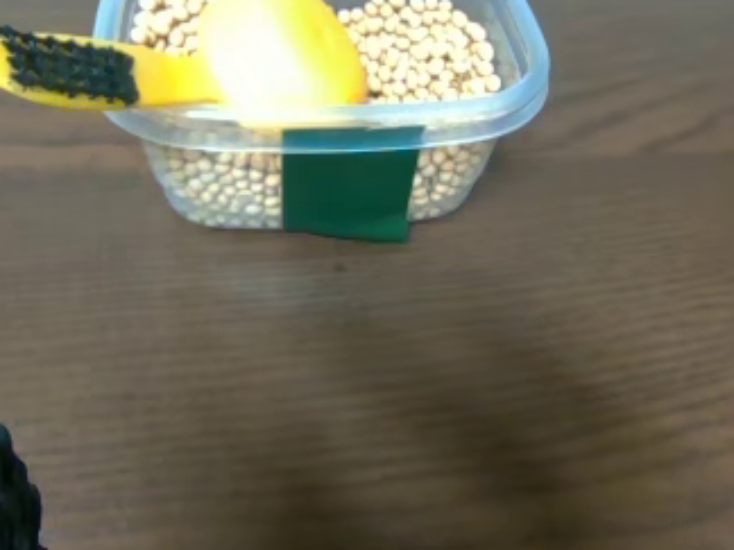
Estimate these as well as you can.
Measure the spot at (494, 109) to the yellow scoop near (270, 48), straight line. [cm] 7.5cm
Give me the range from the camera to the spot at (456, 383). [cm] 25.6cm
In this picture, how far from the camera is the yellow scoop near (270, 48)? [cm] 23.3cm
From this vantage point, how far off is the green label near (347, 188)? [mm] 263mm
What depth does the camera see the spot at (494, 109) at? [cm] 23.6cm
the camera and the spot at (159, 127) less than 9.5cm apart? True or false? false
